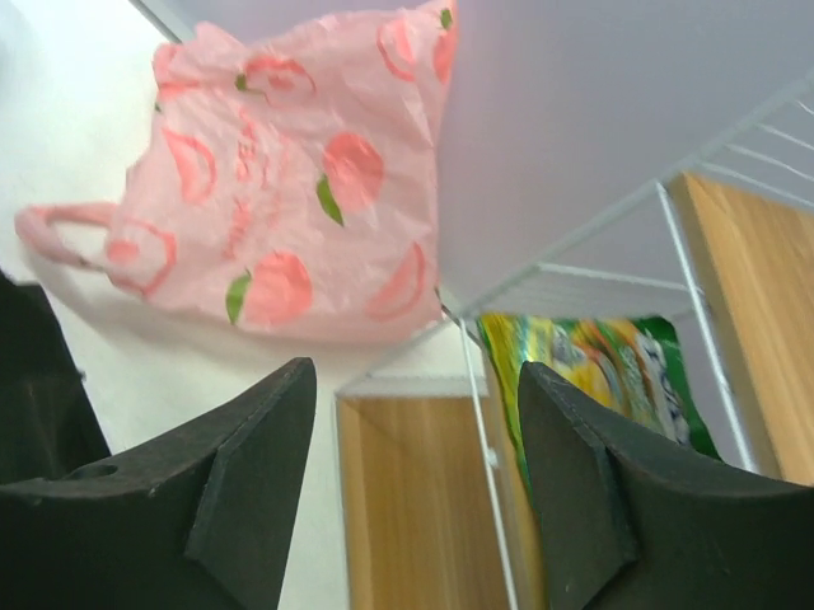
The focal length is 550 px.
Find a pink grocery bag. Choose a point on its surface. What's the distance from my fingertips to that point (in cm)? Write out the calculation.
Where the fingertips would meet: at (415, 372), depth ~ 14.9 cm
Pink grocery bag: at (271, 223), depth ~ 48.5 cm
Forward = object depth - fingertip depth = 48.5 - 14.9 = 33.6 cm
Right of the fingertips ~ -13.3 cm
Down from the fingertips ~ -9.0 cm
Straight-line distance = sqrt(forward**2 + right**2 + down**2) = sqrt(33.6**2 + (-13.3)**2 + (-9.0)**2) = 37.2 cm
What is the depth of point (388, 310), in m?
0.482
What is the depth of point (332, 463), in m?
0.540
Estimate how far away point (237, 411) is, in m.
0.103
